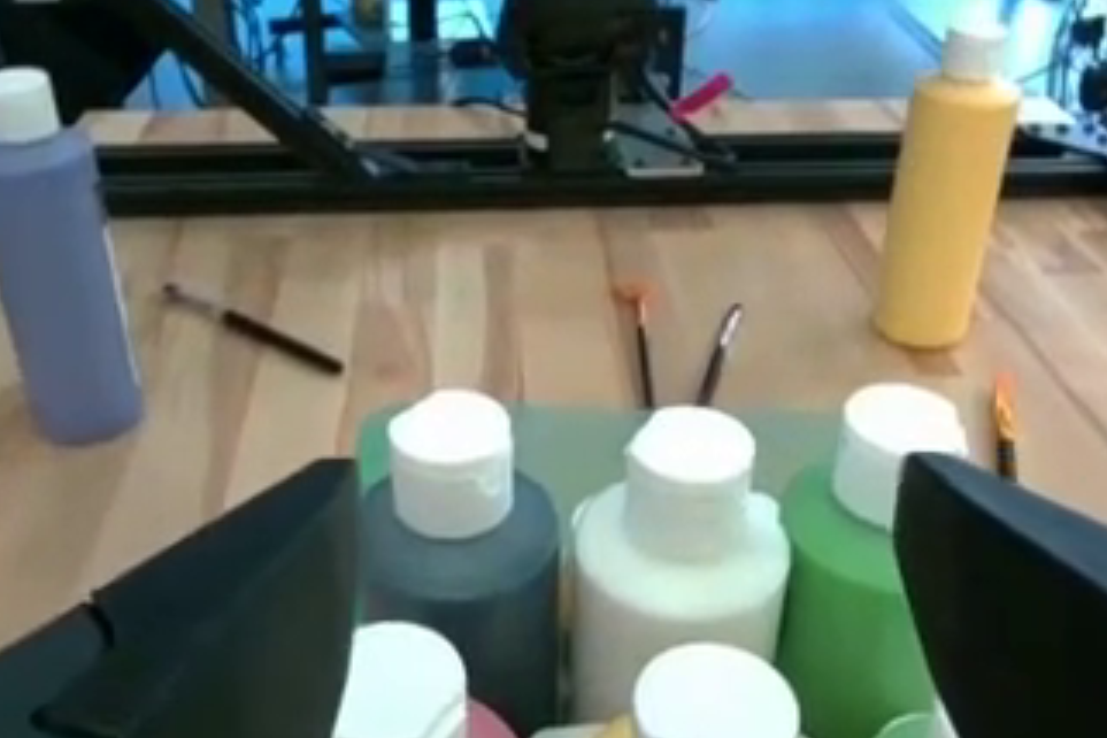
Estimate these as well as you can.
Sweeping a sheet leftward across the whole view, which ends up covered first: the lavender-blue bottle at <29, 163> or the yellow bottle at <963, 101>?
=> the yellow bottle
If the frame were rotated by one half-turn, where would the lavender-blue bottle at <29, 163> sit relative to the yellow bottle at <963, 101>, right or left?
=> right
